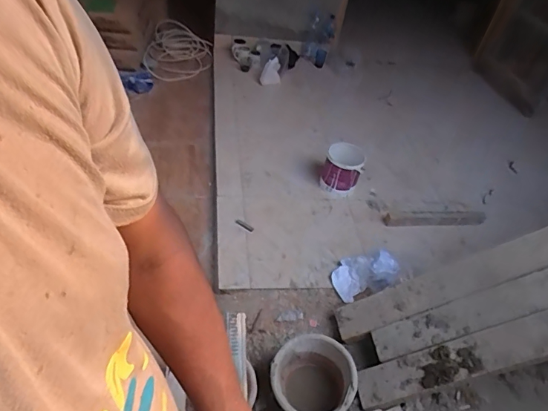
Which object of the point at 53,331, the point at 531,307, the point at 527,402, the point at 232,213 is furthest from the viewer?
the point at 232,213

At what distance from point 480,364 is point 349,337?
16.02 inches

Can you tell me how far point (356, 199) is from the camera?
2045 millimetres

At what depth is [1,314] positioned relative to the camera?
7.72 inches

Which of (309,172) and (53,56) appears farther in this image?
(309,172)

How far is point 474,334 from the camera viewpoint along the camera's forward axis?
124.7cm

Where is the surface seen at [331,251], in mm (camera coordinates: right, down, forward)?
(246, 195, 1853)

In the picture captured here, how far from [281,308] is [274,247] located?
0.899ft

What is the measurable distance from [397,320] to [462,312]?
202 millimetres

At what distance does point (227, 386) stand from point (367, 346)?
1.03 metres

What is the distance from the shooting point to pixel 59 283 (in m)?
0.22

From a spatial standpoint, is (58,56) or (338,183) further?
(338,183)

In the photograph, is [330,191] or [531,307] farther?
[330,191]

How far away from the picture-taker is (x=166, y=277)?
43.7cm

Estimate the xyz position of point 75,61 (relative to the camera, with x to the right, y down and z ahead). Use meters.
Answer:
(-0.117, -0.085, 0.256)

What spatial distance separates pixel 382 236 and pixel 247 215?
594 mm

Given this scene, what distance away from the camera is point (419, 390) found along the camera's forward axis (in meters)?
1.26

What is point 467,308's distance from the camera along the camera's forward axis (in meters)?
1.29

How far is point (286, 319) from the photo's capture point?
1570 millimetres

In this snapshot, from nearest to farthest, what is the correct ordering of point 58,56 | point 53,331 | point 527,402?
point 53,331
point 58,56
point 527,402

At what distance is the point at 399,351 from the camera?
4.412ft

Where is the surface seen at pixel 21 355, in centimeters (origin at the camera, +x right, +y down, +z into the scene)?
(-12.0, 7.1, 20.6)

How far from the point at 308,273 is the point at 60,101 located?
1.52 m
